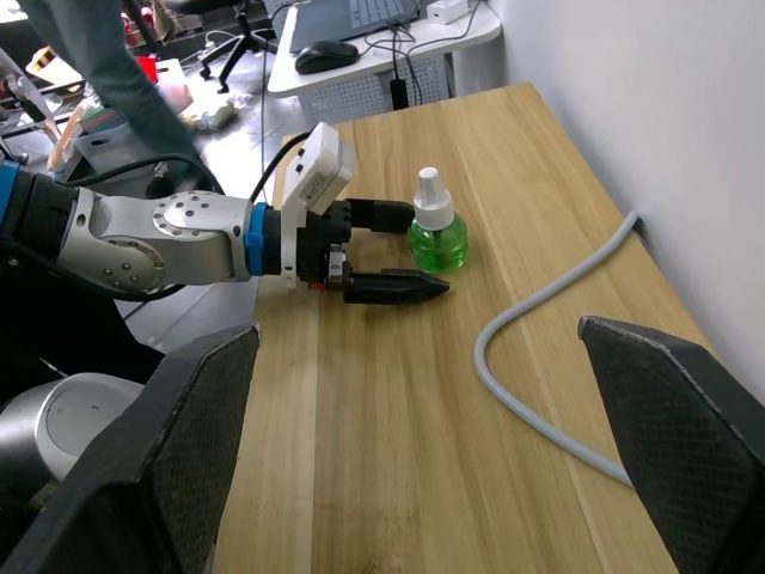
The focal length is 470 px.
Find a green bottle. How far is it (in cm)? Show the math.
Position in the image: (439, 230)
Opposite edges: (438, 172), (438, 272)
Apparent size = 272 - 172 = 100 px
Actual size ~ 7.5 cm
Depth = focal length * actual size / apparent size = 470 * 7.5 / 100 = 35.2 cm
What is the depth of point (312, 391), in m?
0.311
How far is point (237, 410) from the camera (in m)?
0.089
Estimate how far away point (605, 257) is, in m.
0.340
